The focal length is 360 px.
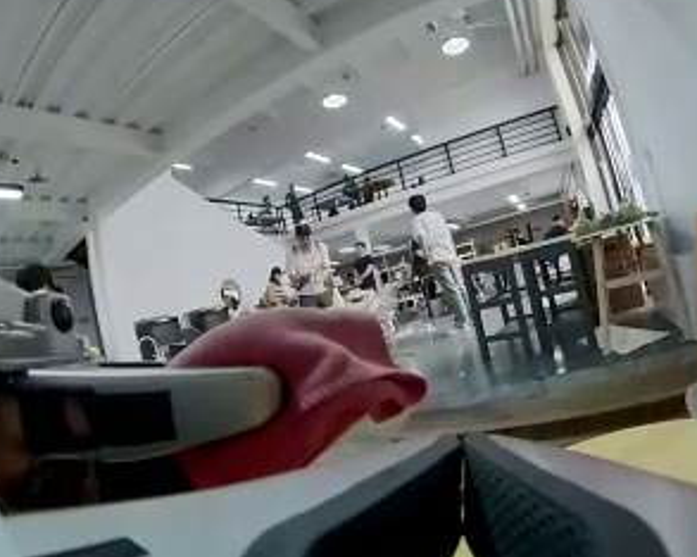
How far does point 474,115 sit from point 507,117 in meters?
0.486

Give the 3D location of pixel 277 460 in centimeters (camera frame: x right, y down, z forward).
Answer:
(-3.3, 7.6, 14.9)

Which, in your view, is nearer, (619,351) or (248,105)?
(619,351)

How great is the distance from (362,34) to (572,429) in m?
2.634

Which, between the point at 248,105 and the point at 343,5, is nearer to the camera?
the point at 343,5

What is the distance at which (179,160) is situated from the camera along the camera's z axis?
340.8cm

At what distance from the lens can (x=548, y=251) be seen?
6.696ft

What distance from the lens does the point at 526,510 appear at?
0.069 m

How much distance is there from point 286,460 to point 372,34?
2534 millimetres

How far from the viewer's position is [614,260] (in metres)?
2.341

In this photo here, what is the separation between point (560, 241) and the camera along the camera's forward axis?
197.6 cm

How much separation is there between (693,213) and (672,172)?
33.4 centimetres

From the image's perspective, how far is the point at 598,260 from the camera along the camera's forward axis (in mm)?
1680

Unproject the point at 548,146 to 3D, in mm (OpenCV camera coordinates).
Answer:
(2531, -1751, 3937)

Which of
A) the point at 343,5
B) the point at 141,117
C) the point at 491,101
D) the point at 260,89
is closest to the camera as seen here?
the point at 343,5

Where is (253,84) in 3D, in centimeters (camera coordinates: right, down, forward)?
(-78.2, -143.1, 256.9)

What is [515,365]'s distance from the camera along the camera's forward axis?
7.319ft

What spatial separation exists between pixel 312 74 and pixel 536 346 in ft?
8.524

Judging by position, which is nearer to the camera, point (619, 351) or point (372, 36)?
point (619, 351)

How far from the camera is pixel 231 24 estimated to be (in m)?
2.122

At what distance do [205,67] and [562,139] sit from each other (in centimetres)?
411.3

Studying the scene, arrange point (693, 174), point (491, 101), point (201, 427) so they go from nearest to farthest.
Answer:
point (201, 427) < point (693, 174) < point (491, 101)

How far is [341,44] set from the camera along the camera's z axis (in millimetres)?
2141
